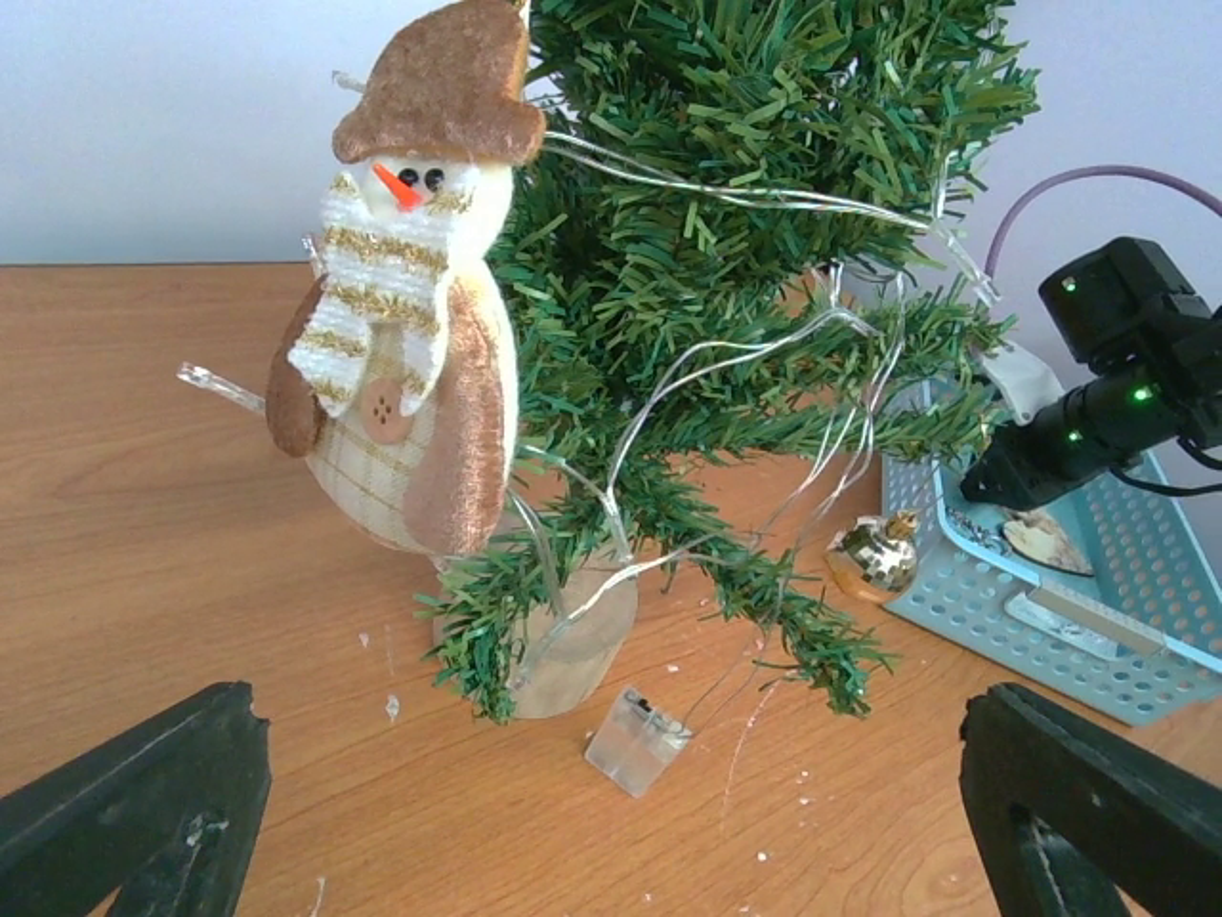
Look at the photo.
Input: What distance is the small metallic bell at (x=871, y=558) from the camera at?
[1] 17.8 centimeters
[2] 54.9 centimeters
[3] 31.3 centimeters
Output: [3]
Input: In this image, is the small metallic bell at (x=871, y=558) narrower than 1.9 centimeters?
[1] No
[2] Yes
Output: [1]
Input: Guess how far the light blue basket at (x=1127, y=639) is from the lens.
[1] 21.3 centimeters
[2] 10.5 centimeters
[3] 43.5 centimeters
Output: [3]
